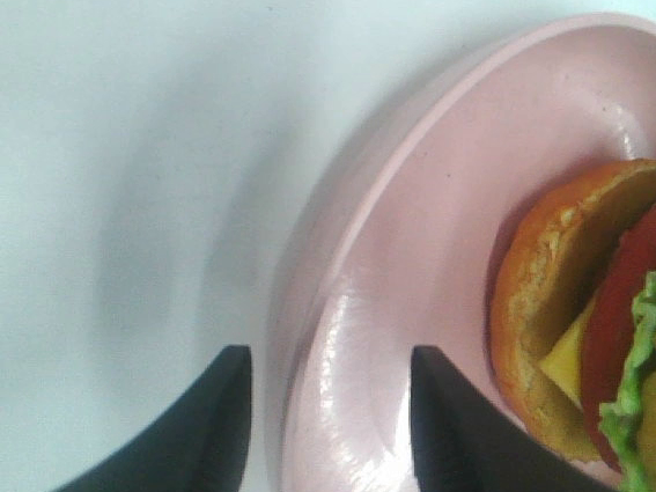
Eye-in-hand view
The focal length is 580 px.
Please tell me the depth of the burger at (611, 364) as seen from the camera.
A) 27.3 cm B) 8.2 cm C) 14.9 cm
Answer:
C) 14.9 cm
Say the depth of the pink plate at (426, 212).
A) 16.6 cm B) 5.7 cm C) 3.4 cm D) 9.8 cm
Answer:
A) 16.6 cm
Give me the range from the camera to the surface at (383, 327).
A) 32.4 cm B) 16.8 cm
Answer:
B) 16.8 cm
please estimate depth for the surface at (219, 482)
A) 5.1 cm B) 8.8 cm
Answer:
B) 8.8 cm
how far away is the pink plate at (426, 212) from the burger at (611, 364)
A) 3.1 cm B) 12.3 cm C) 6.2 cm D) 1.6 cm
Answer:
C) 6.2 cm
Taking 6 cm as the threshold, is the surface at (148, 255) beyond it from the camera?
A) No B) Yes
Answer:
B) Yes
